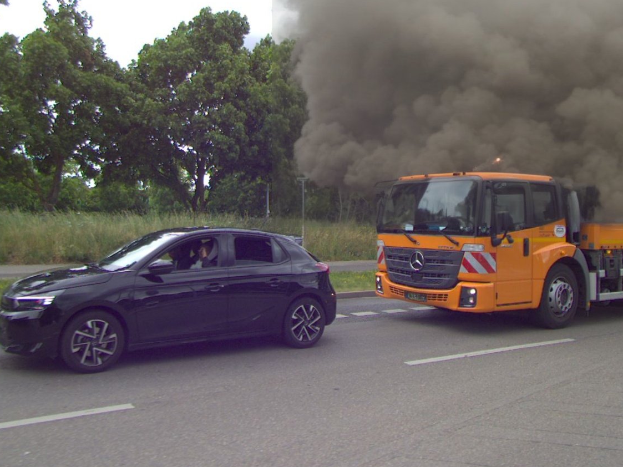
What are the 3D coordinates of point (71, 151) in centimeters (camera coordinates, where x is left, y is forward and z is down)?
(991, 2171, -324)

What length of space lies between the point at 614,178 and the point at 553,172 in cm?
179

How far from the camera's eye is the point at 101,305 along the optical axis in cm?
550

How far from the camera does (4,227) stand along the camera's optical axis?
1453 centimetres

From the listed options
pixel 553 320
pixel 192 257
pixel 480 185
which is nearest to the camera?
pixel 192 257

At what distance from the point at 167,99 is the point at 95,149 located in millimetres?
4499

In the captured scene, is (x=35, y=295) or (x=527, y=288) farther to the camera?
(x=527, y=288)

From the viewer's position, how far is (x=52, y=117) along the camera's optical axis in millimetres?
19461

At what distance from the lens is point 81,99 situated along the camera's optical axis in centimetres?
1786

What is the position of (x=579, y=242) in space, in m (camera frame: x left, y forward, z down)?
(-4.31, 9.28, 0.13)

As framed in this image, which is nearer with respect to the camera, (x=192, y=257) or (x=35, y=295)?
(x=35, y=295)

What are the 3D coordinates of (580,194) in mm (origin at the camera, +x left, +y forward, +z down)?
(-4305, 9220, -610)

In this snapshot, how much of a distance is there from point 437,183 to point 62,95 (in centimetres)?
1316

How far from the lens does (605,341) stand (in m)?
7.47

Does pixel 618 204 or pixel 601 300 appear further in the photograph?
pixel 601 300

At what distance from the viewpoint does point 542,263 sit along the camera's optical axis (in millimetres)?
8411

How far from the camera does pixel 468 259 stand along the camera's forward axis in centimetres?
790

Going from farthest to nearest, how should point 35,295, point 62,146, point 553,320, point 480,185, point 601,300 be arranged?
1. point 62,146
2. point 601,300
3. point 480,185
4. point 553,320
5. point 35,295

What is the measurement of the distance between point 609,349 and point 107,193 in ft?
161

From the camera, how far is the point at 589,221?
9.17 m

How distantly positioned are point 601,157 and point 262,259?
611 centimetres

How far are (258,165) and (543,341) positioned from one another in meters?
20.2

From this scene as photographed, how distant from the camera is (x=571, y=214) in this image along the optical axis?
8944mm
